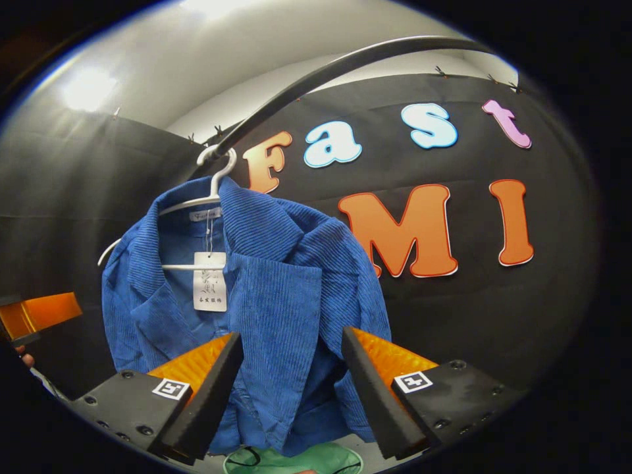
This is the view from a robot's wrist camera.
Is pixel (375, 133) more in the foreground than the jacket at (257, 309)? No
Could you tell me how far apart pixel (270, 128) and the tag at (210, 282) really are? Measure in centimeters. The distance is about 97.8 centimeters.
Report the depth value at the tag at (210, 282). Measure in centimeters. It's 25.9 centimeters away.
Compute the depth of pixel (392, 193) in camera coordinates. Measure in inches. The camera is 25.5 inches from pixel (392, 193).
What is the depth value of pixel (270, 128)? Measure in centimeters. 93.0 centimeters from the camera.
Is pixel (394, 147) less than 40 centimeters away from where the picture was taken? No
